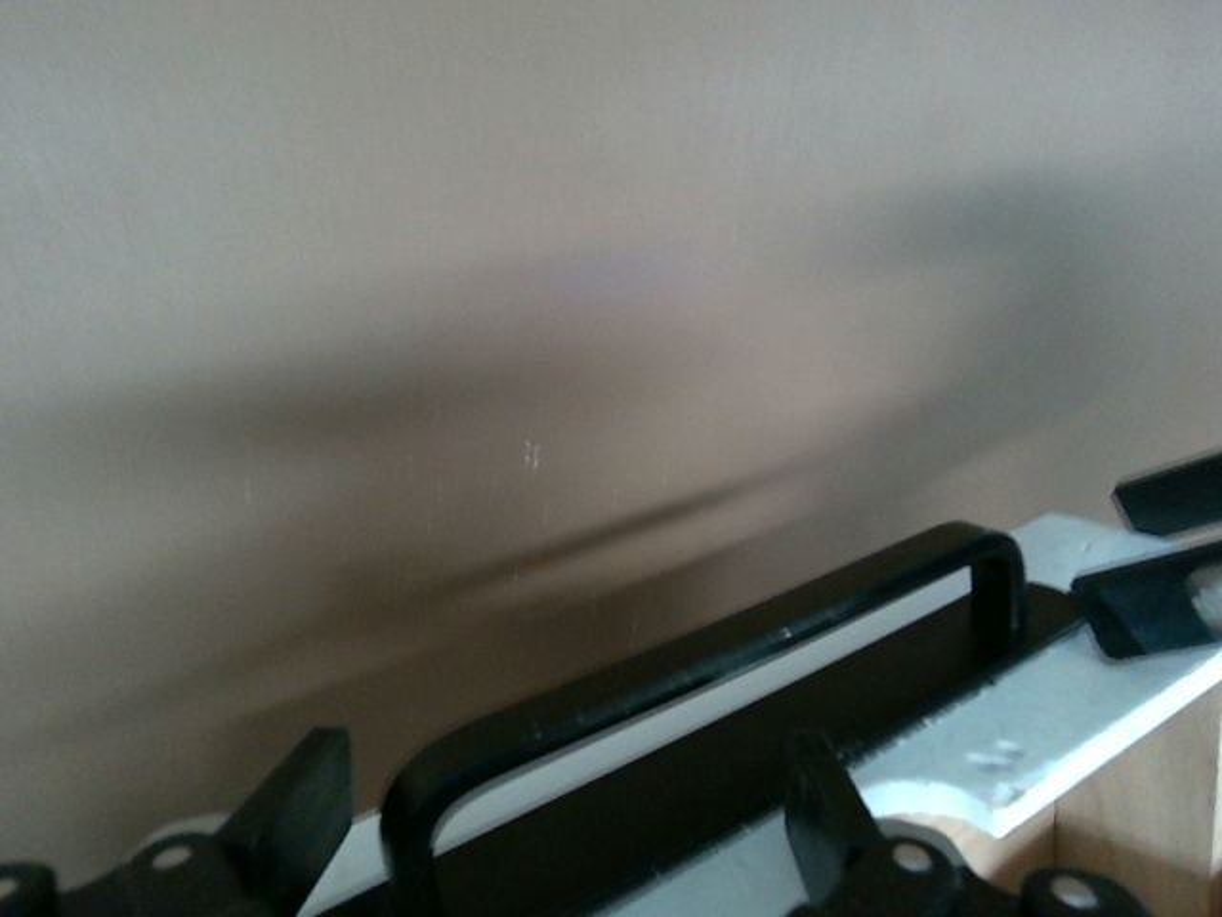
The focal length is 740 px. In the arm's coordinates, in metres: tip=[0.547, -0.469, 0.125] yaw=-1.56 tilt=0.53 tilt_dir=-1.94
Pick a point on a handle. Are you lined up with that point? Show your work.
Handle: at (764, 640)
Where the gripper would land: (564, 739)
Gap right in the picture ≈ 0.051 m
Gap up in the picture ≈ 0.014 m
Picture right, in the arm's axes = (cos(yaw), sin(yaw)) = (cos(-1.56), sin(-1.56)) = (0.011, -1.000)
Picture up, in the arm's axes = (-sin(yaw), cos(yaw)) = (1.000, 0.011)
Move = gap right × picture right + gap up × picture up = 0.051 × (0.011, -1.000) + 0.014 × (1.000, 0.011) = (0.015, -0.051) m
New position = tip + move = (0.547, -0.469) + (0.015, -0.051) = (0.562, -0.520) m
Distance to move = √(0.015² + (-0.051)²) = 0.053 m
Lined up (within 0.02 m)? 0.053 ≥ 0.02, so no
